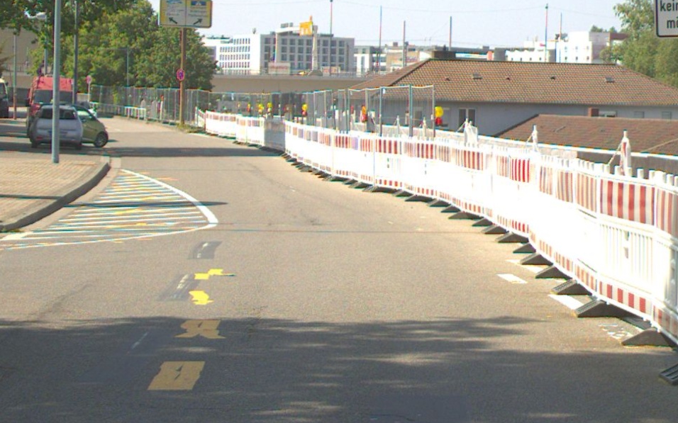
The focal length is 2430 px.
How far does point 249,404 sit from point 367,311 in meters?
5.98

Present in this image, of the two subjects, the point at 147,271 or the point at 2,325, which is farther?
the point at 147,271

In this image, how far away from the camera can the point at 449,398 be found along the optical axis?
13075mm

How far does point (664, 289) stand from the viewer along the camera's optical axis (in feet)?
53.0

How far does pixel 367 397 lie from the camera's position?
13135 millimetres

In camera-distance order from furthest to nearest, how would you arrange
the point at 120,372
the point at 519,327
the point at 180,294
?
the point at 180,294 > the point at 519,327 > the point at 120,372

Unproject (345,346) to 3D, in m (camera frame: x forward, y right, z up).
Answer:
(15.82, 0.05, -0.87)

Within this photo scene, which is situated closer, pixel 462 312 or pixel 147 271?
pixel 462 312

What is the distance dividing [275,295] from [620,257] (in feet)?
12.7

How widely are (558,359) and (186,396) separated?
2843mm

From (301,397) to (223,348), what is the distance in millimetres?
2517

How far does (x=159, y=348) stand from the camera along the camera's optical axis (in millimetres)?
15713

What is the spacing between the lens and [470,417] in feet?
40.1

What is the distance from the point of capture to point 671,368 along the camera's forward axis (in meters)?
14.5

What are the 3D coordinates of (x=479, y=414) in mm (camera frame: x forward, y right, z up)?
(12346, 713, -1027)

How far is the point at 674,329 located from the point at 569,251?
23.8 ft

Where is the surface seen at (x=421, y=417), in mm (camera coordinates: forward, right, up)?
(12196, 413, -1028)

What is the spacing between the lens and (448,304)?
63.5 feet

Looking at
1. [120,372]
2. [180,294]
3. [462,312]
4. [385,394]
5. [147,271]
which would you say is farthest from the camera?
[147,271]

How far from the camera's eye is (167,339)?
16283 millimetres

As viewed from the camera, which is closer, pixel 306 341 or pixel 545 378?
pixel 545 378

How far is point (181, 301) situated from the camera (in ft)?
64.4

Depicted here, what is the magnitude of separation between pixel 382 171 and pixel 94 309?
29.5m
